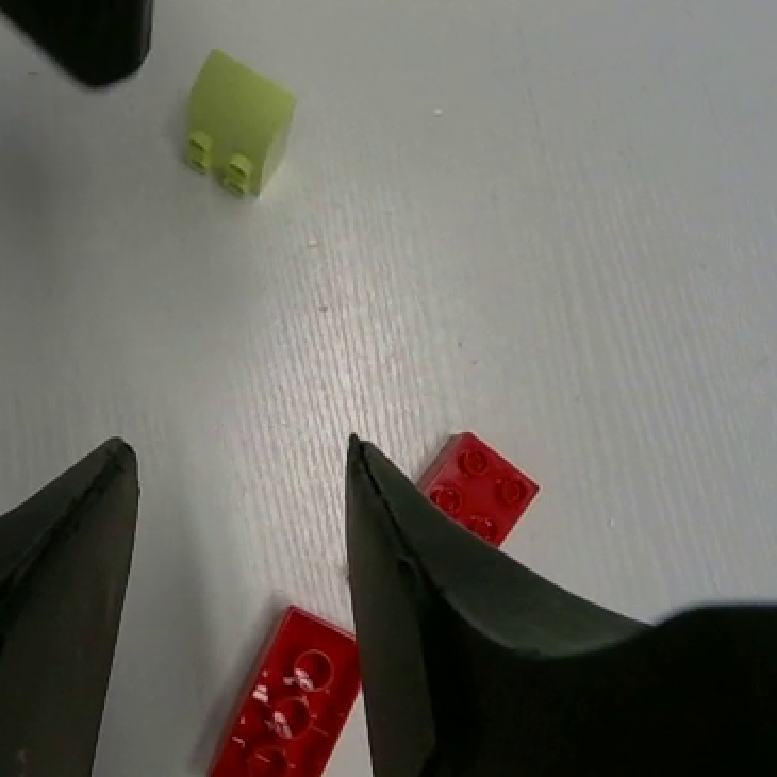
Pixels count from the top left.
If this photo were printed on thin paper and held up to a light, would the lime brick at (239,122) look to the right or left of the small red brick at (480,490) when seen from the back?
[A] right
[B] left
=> A
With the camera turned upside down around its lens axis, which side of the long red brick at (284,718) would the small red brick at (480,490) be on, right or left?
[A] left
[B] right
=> A
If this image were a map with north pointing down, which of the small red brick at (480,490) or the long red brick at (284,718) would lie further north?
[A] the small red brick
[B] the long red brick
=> B
